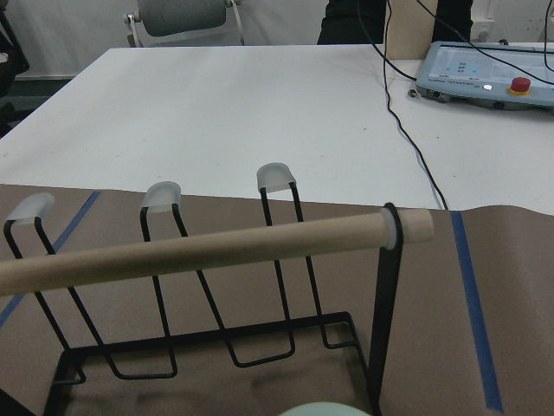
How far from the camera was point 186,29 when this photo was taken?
2.022 m

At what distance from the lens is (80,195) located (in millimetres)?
481

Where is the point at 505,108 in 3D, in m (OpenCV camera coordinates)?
(0.408, -0.181, 0.717)

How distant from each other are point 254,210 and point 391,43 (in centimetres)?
65.1

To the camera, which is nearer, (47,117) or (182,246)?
(182,246)

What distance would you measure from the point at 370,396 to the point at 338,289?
0.321 ft

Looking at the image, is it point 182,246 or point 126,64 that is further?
point 126,64

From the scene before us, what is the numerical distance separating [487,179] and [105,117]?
72.6 cm

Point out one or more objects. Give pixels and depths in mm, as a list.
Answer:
- wooden dowel [217,251]: 158 mm

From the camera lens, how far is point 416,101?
0.774 metres

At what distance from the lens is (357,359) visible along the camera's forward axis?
301 millimetres

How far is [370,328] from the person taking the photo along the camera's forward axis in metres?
0.320

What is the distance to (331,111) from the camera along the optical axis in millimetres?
776

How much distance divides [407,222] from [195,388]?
216mm

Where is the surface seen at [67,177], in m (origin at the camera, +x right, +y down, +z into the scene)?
(-0.361, -0.057, 0.691)

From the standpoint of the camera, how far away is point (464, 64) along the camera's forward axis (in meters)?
0.803

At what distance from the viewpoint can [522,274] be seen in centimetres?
34.5

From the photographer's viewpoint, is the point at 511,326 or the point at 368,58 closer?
the point at 511,326
